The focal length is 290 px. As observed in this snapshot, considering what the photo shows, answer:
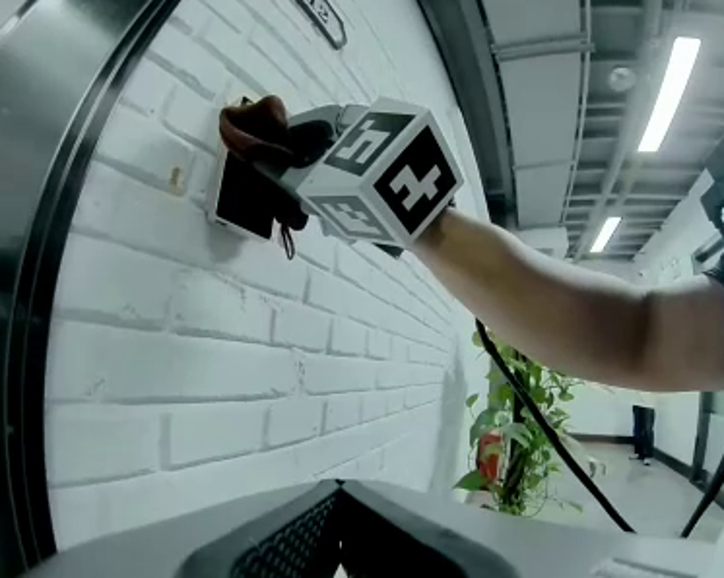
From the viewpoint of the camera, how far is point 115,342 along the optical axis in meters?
0.185

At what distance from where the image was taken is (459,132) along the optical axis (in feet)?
5.894

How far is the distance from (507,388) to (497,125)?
236.5 centimetres

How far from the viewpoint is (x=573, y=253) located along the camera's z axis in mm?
4392

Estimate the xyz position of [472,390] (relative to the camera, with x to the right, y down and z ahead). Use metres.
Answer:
(0.730, 0.644, 1.775)

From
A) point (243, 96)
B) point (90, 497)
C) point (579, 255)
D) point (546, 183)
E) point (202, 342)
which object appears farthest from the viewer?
point (579, 255)

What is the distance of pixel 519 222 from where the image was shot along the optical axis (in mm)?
3563

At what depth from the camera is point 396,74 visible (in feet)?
2.852

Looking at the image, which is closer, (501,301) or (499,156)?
(501,301)

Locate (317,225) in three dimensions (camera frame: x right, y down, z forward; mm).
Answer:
(-66, -96, 441)

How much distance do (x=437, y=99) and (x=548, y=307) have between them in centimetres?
158.8

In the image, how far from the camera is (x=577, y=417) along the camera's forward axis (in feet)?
12.115

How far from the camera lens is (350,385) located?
19.56 inches

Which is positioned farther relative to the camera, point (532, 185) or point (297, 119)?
point (532, 185)

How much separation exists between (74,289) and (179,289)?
9.1 cm

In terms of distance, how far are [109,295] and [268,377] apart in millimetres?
197

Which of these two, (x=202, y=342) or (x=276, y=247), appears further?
(x=276, y=247)

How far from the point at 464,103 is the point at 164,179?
278.7cm

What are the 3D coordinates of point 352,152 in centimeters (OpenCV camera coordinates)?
(-0.5, -8.8, 18.5)

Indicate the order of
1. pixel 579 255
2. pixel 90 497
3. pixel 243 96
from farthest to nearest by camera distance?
pixel 579 255, pixel 243 96, pixel 90 497

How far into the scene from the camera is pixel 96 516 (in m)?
0.134

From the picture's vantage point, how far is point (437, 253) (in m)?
0.253

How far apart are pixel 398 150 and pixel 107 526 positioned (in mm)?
351
